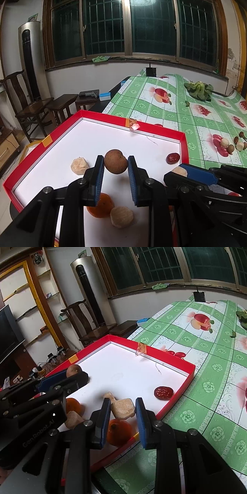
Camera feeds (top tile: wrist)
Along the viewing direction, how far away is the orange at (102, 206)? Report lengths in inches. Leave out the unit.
4.1
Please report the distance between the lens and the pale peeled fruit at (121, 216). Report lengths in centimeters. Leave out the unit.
9.6
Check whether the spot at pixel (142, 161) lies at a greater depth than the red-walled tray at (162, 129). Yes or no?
no
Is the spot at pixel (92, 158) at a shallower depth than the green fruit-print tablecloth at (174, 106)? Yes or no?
yes
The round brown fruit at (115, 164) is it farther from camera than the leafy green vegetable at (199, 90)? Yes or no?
no
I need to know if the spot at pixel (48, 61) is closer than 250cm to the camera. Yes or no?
yes
